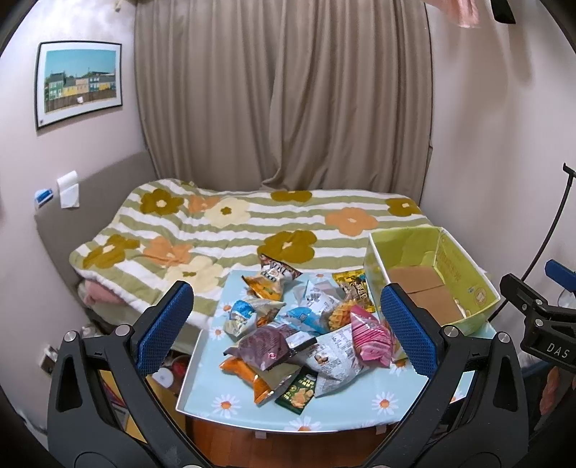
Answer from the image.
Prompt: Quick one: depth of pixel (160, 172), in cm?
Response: 157.6 cm

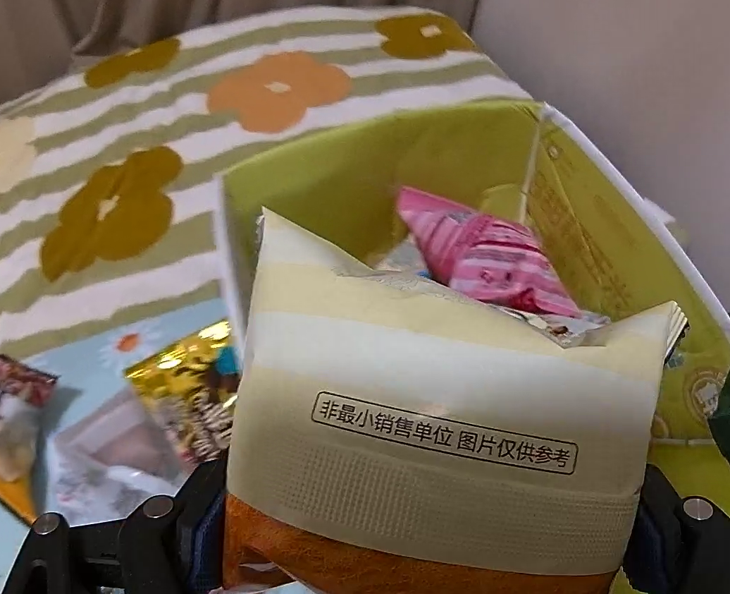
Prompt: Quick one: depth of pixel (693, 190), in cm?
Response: 63.2 cm

